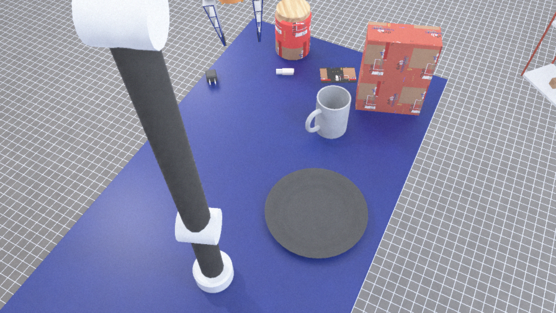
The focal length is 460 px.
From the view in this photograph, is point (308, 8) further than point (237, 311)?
Yes

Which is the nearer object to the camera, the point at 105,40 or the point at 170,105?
the point at 105,40

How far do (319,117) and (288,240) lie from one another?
10.93 inches

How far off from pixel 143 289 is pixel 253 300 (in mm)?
196

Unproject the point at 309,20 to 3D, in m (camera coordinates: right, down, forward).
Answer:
(0.074, -0.321, 1.092)

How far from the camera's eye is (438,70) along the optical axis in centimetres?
230.8

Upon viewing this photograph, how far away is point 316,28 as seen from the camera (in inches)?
99.04

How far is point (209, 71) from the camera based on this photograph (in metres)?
1.120

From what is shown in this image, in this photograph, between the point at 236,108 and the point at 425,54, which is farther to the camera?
the point at 236,108

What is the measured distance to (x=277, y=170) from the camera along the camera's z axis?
0.968 m

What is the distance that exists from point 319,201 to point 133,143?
1.354 metres

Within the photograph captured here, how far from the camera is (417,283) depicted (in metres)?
1.654

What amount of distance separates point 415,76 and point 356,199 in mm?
289

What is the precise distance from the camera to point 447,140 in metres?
2.043

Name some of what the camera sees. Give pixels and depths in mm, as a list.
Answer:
- mug [330, 118]: 964 mm
- plug [285, 71]: 1129 mm
- box [397, 67]: 951 mm

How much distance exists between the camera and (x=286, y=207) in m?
0.910

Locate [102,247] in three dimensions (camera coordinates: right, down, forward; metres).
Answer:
(-0.329, 0.170, 0.867)

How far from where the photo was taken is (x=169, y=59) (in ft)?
7.806
